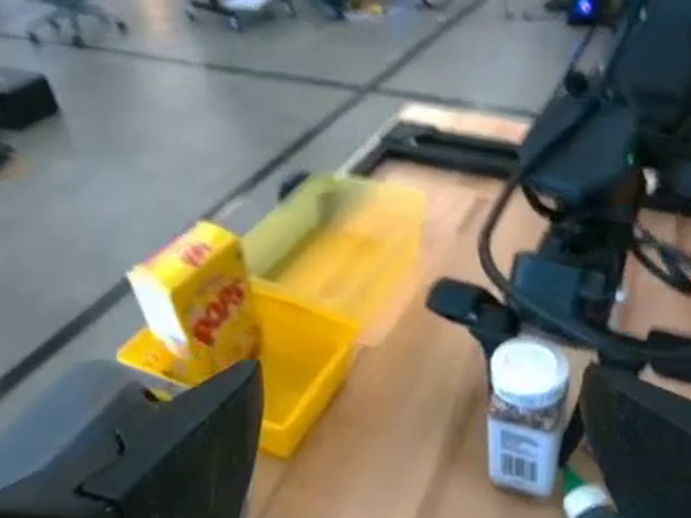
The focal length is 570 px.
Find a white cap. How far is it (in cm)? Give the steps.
Position in the image: (529, 367)
Edge pixels: (491, 373), (567, 373)
Span in pixels = 567 − 491 = 76 px
True span ≈ 4.3 cm
Distance = focal length × true span ÷ span in pixels = 570 × 4.3 ÷ 76 = 32.2 cm
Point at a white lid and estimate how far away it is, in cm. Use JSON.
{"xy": [587, 497], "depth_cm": 35.0}
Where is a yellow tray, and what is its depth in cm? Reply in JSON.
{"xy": [307, 333], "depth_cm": 46.2}
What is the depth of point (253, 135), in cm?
275.7
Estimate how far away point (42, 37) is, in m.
3.997
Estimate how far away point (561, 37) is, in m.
3.696
